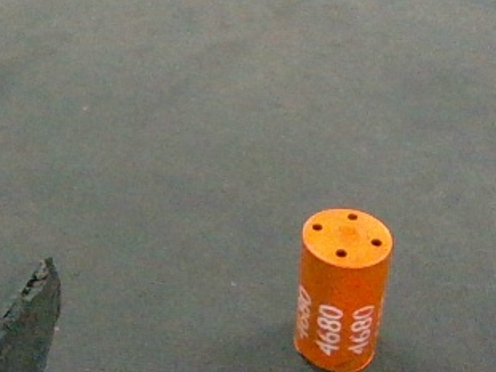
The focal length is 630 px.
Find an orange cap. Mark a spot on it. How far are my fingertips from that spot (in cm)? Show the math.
Where the fingertips would meet: at (298, 276), depth ~ 10.1 cm
Orange cap: at (342, 289), depth ~ 30.7 cm
Forward = object depth - fingertip depth = 30.7 - 10.1 = 20.6 cm
Right of the fingertips ~ 4.0 cm
Down from the fingertips ~ 5.3 cm
Straight-line distance = sqrt(forward**2 + right**2 + down**2) = sqrt(20.6**2 + 4.0**2 + 5.3**2) = 21.6 cm
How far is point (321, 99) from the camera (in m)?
0.628
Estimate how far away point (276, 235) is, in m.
0.440
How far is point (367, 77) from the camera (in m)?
0.677
